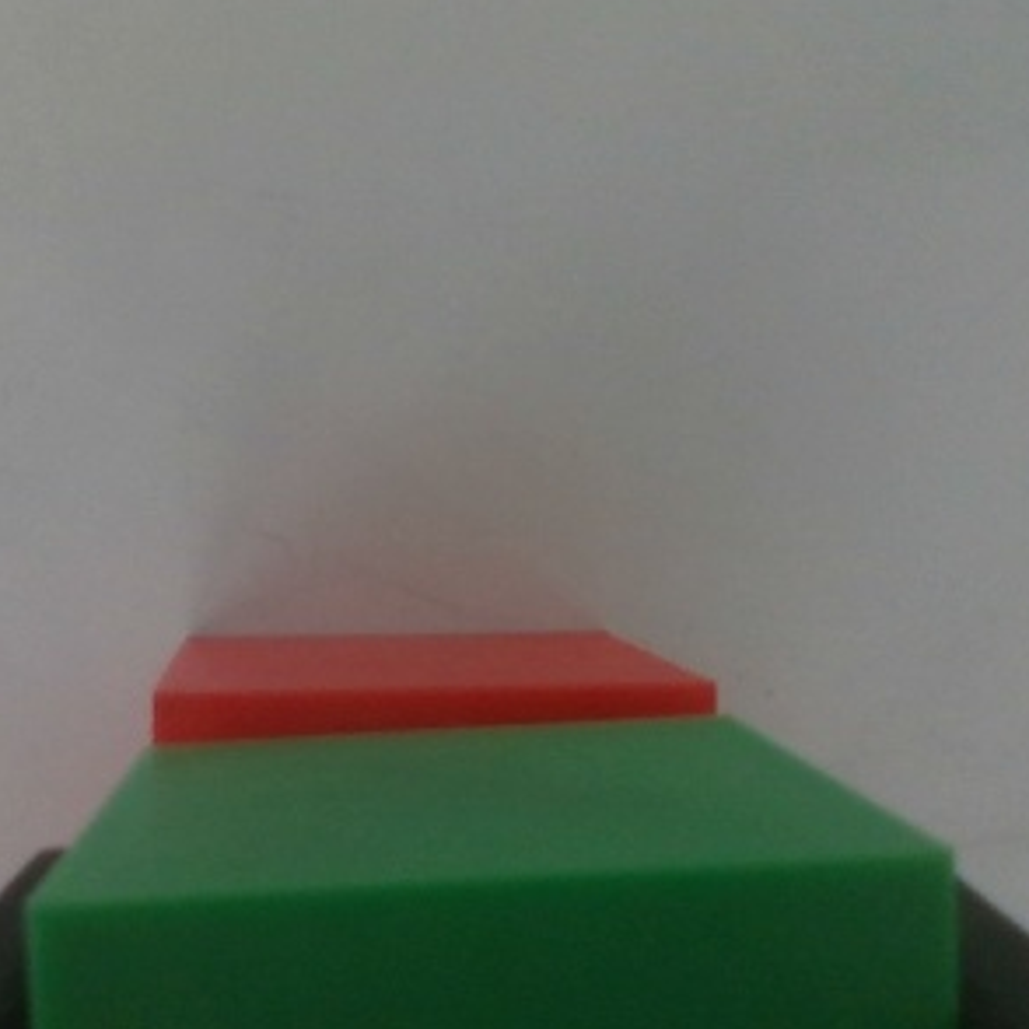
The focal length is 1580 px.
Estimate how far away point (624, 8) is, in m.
0.19
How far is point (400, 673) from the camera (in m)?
0.17
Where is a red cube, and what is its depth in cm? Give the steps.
Pixel: (432, 680)
Edge pixels: (156, 692), (670, 664)
Apparent span = sqrt((670 - 156)^2 + (692 - 664)^2) = 515 px
Real span ≈ 5.6 cm
Depth = focal length * real span / apparent span = 1580 * 5.6 / 515 = 17.2 cm
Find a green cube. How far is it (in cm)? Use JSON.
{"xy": [491, 950], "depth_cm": 9.0}
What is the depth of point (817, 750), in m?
0.19
